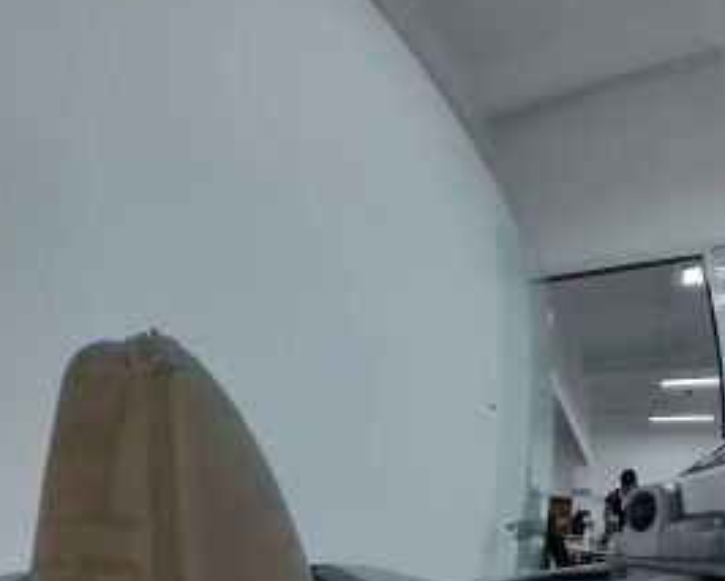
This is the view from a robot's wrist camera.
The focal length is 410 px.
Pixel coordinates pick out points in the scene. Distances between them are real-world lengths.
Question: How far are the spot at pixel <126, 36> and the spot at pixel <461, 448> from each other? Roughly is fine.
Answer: Best guess: 125 cm.

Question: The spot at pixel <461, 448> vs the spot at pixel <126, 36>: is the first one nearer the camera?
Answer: no

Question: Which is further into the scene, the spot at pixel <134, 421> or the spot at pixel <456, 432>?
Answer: The spot at pixel <456, 432>.

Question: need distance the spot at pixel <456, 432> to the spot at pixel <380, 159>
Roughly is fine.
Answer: It comes to 75 cm.

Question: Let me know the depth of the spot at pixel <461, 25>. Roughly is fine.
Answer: 238 cm from the camera.

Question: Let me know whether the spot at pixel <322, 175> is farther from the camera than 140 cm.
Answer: no

